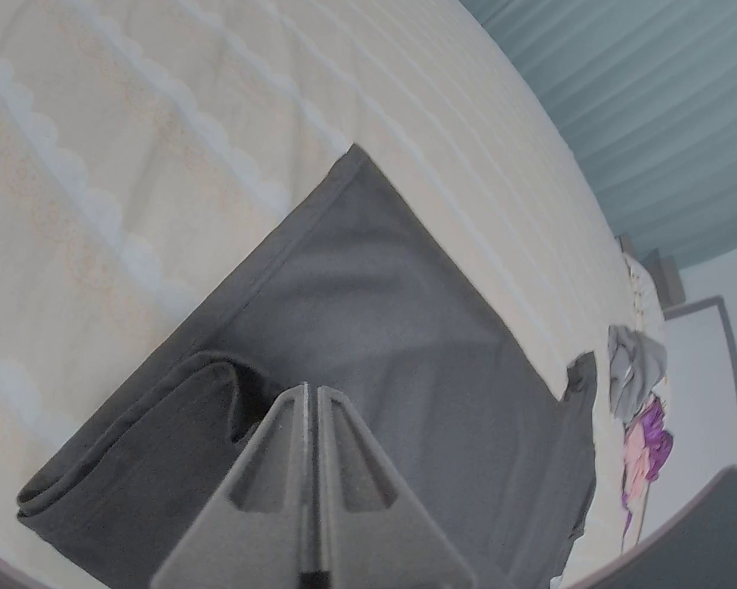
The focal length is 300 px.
Pixel (398, 173) is at a depth of 23.8 cm.
From the viewpoint of this photo, pixel (507, 315) is 30.5 cm away.
The distance between the lens and pixel (202, 437) is 11.3 cm.
Between pixel (389, 333) and pixel (411, 110), the greater distance from the camera belongs to pixel (411, 110).
Depth comparison of pixel (196, 347) and pixel (256, 286): the farther is pixel (256, 286).
Going straight from pixel (196, 347) to pixel (411, 110) covers 29.3 cm.
